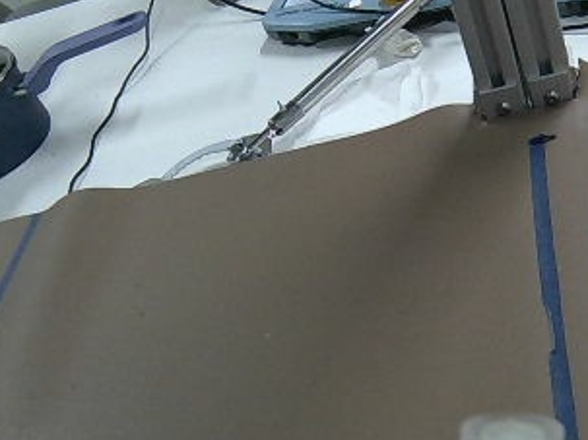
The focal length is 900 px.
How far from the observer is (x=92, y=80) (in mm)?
1169

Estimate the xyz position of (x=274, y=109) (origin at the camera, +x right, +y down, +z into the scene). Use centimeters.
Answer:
(-1.8, -11.3, 95.2)

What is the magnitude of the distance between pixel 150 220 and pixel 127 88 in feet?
1.547

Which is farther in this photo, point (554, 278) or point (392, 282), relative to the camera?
point (392, 282)

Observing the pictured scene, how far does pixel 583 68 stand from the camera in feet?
1.973

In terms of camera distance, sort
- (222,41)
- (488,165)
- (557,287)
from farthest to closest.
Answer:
(222,41), (488,165), (557,287)

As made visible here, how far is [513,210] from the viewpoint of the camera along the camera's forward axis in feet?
1.736

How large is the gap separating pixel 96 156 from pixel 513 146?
1.854ft

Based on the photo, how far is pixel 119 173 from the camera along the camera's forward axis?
968mm

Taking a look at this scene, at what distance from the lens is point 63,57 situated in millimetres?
1059

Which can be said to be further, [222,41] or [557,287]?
[222,41]

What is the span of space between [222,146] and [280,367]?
1.442 feet

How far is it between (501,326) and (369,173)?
0.604 ft

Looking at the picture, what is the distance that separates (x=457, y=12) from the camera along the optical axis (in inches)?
21.90

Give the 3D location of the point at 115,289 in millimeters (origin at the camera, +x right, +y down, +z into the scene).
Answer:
(-119, 48, 628)

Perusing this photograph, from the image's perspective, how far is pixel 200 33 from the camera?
3.789 feet

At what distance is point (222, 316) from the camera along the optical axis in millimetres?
561

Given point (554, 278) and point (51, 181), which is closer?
point (554, 278)

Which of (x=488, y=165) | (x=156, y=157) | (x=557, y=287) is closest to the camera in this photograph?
(x=557, y=287)

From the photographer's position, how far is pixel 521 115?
1.947 ft

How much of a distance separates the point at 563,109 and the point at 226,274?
24.6cm

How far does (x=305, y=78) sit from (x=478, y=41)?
1.393 ft

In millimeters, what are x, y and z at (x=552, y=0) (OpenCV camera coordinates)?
(156, -133, 541)
